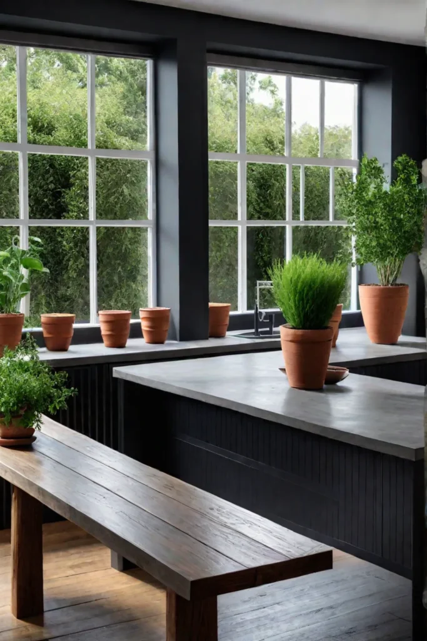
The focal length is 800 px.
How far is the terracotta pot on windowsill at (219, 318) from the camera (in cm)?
531.4
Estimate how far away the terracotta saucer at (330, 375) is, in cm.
333.0
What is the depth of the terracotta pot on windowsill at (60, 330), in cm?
467.2
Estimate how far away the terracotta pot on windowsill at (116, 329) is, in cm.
484.0
